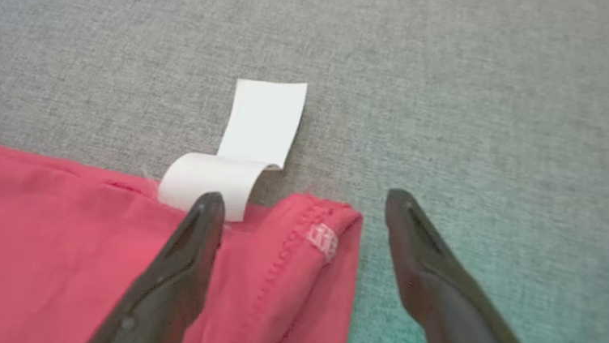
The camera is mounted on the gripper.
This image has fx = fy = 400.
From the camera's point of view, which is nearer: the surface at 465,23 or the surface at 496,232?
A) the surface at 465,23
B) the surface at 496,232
B)
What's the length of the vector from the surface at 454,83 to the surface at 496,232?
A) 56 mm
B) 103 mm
A)
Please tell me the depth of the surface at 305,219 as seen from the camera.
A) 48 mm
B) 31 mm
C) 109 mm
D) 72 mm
C)
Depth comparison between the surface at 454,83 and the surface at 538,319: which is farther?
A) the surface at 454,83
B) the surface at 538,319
A)
